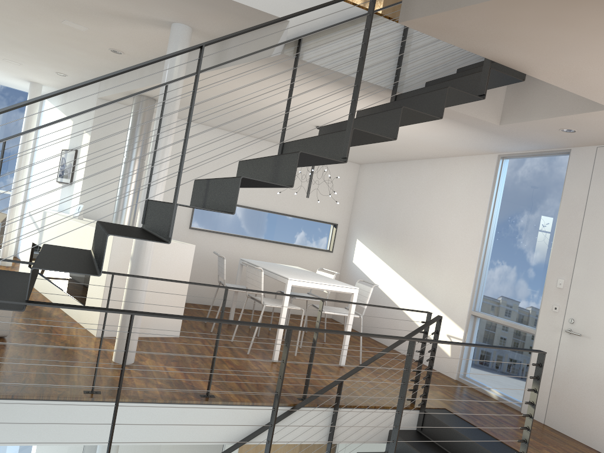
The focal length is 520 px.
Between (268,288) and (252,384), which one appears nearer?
(252,384)

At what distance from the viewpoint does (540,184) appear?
4.55 meters

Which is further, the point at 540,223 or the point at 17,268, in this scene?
the point at 17,268

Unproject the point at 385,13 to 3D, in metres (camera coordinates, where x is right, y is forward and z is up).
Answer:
(0.57, 3.58, 1.55)

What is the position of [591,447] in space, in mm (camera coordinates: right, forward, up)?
(2049, 3695, -1468)

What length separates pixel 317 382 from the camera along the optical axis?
4.08 meters

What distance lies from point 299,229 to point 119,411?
4.39 meters

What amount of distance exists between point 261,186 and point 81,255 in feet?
3.10

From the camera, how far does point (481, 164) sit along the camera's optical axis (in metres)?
5.14

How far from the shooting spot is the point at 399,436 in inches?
147

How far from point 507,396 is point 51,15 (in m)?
4.81

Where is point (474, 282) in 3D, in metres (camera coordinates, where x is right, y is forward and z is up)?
(1.65, 5.00, -0.40)

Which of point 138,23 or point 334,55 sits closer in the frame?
point 334,55

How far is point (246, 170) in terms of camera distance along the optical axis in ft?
9.89

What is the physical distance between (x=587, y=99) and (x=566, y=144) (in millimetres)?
932

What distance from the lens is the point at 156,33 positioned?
392cm

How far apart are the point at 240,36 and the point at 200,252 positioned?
339 cm

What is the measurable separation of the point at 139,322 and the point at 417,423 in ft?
7.13

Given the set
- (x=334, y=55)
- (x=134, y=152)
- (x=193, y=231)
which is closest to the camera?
(x=334, y=55)

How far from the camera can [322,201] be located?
7147 mm

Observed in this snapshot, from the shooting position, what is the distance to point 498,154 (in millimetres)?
4957

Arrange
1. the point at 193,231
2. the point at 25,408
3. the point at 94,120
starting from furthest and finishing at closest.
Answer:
the point at 193,231 > the point at 94,120 > the point at 25,408

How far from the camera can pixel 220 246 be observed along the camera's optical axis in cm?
663
